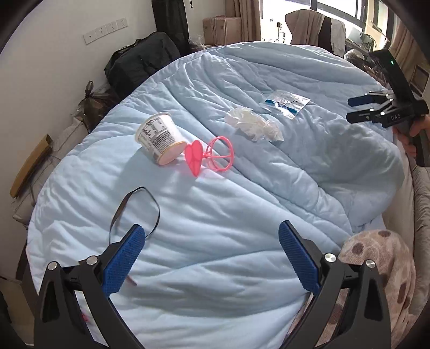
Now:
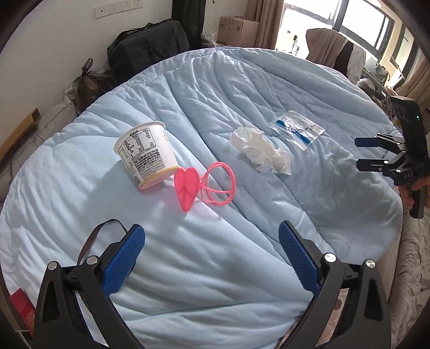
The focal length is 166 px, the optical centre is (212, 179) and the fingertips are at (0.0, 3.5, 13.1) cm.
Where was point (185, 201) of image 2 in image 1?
[195, 168]
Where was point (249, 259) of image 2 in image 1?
[255, 208]
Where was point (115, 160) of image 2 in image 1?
[136, 148]
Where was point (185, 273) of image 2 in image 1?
[201, 224]
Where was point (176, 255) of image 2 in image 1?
[192, 209]
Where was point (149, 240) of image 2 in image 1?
[168, 200]
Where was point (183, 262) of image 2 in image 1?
[198, 215]
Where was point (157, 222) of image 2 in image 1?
[175, 186]
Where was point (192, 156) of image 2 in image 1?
[196, 138]
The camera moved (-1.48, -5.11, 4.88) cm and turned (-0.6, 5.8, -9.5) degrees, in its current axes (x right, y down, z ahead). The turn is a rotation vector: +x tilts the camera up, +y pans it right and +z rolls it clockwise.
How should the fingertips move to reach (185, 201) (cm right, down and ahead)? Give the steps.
Match in image 1: (195, 168)
Lens distortion: small
Without the rotation = (195, 168) rotated by (0.6, -5.8, 9.5) degrees = (180, 162)
Disparity in y = 162 - 201 = -39 px
Pixels from centre = 162 - 179 = -17 px
Depth = (focal length * move down - pixels from centre * move ahead) / disparity = (166 * (-5.11) - (-17) * 4.88) / (-39) = (-848.26 - (-82.96)) / (-39) = -765.3 / (-39) = 19.6 cm
Right of the camera = (x - centre x) * depth / focal length = (185 - 212) * 19.6 / 166 = -3.2 cm
Down from the camera = (y - centre y) * depth / focal length = (201 - 179) * 19.6 / 166 = 2.6 cm
Offset = (right, down, depth) - fingertips = (-3.2, 2.6, 19.6) - (0.0, 3.5, 13.1) = (-3.2, -0.9, 6.5) cm
Between the fingers? no
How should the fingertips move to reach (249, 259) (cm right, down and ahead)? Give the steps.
Match in image 1: (255, 208)
Lens distortion: too large to triangulate
Estimated depth: about 17.7 cm
Right of the camera: about 4.4 cm
Down from the camera: about 9.5 cm
Offset = (right, down, depth) - fingertips = (4.4, 9.5, 17.7) - (0.0, 3.5, 13.1) = (4.4, 6.0, 4.6) cm
Between the fingers? no
